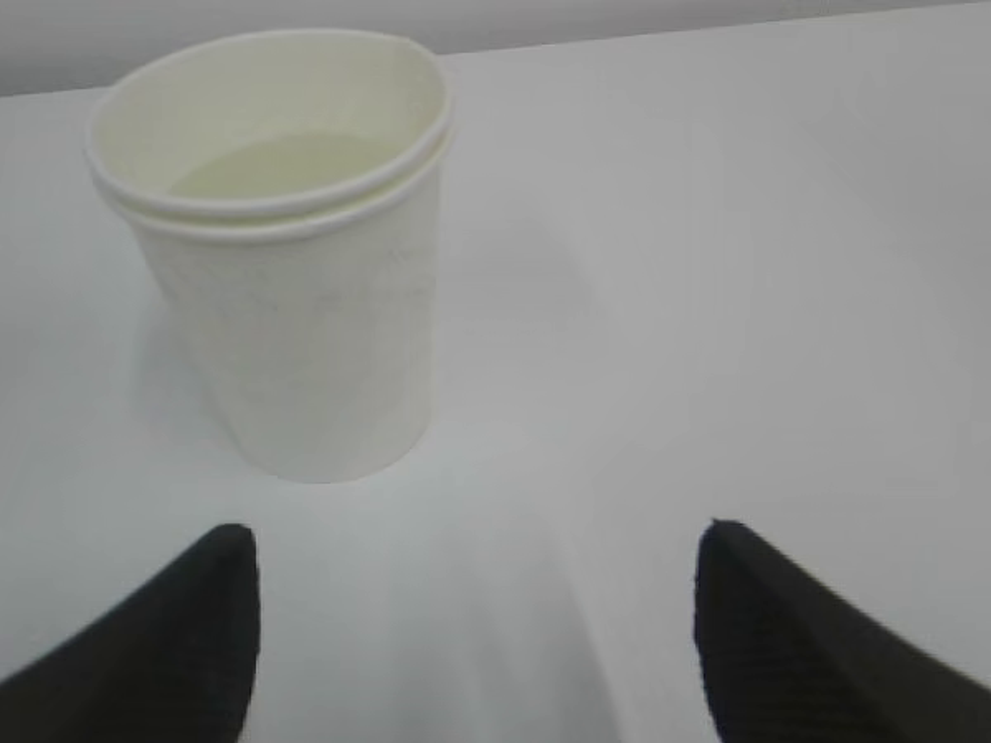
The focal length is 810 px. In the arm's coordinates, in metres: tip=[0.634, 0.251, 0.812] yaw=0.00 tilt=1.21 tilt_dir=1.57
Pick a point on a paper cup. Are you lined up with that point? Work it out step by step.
Paper cup: at (299, 293)
Where the gripper would land if lowered vertically: (469, 741)
Offset right in the image ≈ -0.034 m
Offset up in the image ≈ 0.051 m
Image right, in the arm's axes = (cos(yaw), sin(yaw)) = (cos(0.00), sin(0.00)) = (1.000, 0.000)
Image up, in the arm's axes = (-sin(yaw), cos(yaw)) = (0.000, 1.000)
Move = offset right × image right + offset up × image up = -0.034 × (1.000, 0.000) + 0.051 × (0.000, 1.000) = (-0.034, 0.051) m
Goal = tip + move = (0.634, 0.251) + (-0.034, 0.051) = (0.600, 0.302) m
Distance to move = √((-0.034)² + 0.051²) = 0.061 m
Lined up (within 0.02 m)? 0.061 ≥ 0.02, so no
